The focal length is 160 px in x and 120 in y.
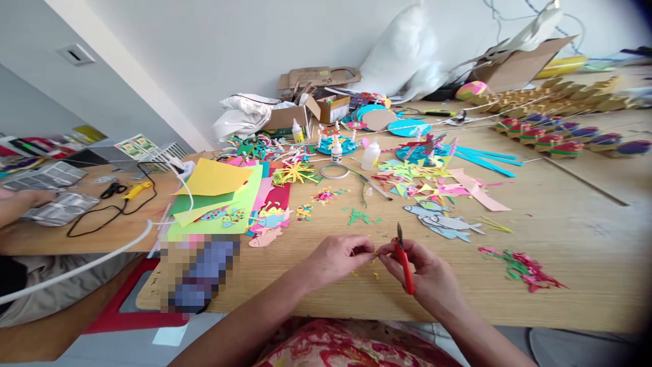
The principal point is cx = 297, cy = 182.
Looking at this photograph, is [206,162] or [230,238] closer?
[230,238]

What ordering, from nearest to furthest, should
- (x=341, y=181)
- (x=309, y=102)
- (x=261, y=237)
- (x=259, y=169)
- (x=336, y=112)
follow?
1. (x=261, y=237)
2. (x=341, y=181)
3. (x=259, y=169)
4. (x=309, y=102)
5. (x=336, y=112)

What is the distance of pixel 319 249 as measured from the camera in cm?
23.2

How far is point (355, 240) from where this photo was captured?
0.227 m

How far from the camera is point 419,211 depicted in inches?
13.96

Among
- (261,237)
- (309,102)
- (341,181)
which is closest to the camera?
(261,237)

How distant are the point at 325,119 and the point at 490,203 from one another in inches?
28.18

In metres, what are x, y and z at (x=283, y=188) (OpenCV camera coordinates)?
(-0.043, 0.024, 0.477)

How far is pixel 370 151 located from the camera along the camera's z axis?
0.434 metres

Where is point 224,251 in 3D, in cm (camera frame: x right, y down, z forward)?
(-16.7, 20.7, 36.4)

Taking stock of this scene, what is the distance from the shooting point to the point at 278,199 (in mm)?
447

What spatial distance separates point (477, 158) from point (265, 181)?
0.617 metres

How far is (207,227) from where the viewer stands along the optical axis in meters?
0.398

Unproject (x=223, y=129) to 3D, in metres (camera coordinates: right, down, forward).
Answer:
(-0.284, -0.273, 0.613)

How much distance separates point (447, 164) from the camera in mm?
438

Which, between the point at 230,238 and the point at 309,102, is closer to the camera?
the point at 230,238

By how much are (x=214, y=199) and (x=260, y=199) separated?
152 millimetres

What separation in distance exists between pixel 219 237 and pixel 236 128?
0.520m

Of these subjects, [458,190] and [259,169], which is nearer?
[458,190]

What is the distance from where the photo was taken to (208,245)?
357 millimetres

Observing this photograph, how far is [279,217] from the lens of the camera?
0.398 meters

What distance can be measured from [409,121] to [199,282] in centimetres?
96.6

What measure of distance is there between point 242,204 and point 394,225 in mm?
378
